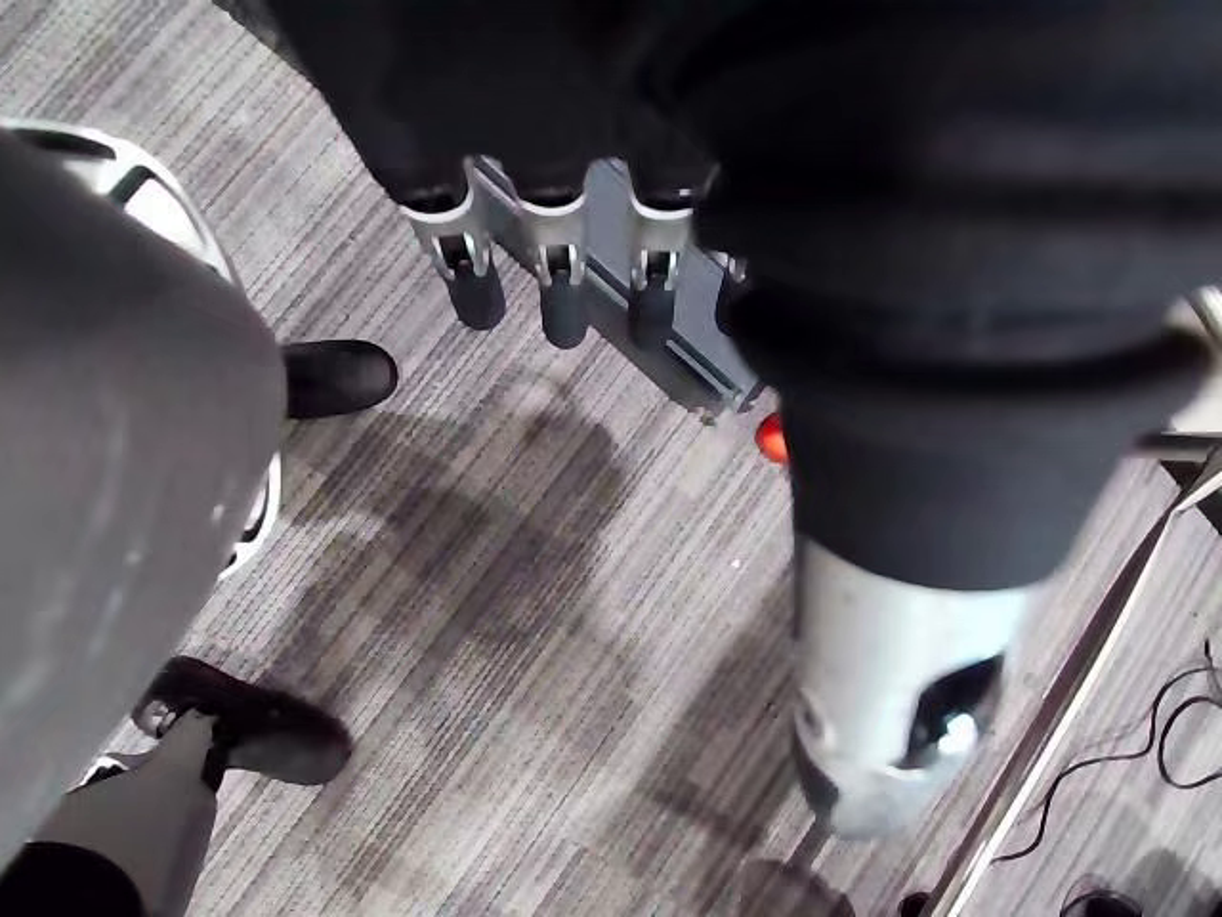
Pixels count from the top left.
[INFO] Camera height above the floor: 23 inches
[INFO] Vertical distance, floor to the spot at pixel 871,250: 20 inches
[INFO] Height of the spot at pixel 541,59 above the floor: 20 inches
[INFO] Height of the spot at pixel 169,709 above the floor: 1 inch
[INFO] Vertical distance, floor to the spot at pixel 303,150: 0 inches
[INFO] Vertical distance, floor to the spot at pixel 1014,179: 21 inches
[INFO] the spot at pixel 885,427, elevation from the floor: 20 inches
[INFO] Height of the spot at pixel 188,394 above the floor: 17 inches
